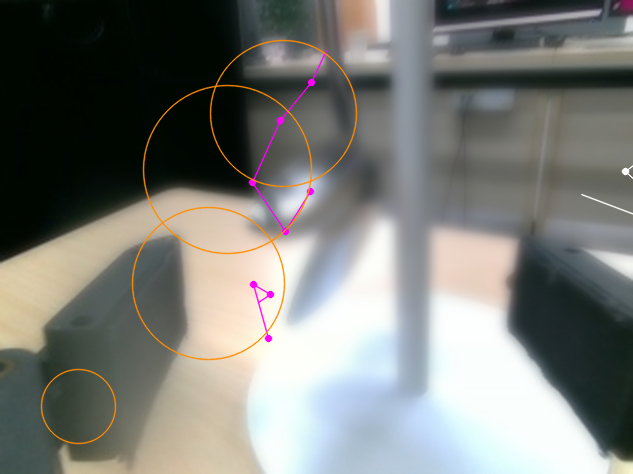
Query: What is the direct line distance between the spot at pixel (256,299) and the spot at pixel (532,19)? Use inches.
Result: 59.8 inches.
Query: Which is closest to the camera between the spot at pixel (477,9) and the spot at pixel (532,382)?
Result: The spot at pixel (532,382).
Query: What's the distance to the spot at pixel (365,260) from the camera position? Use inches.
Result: 17.7 inches.
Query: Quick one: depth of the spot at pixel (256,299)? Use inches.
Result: 15.9 inches.
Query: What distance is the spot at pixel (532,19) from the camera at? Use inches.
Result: 57.7 inches.
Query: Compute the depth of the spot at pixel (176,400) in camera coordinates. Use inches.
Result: 11.8 inches.
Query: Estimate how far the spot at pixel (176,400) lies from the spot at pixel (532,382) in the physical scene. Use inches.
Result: 8.9 inches.
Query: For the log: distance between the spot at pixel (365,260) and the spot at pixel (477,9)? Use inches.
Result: 56.5 inches.
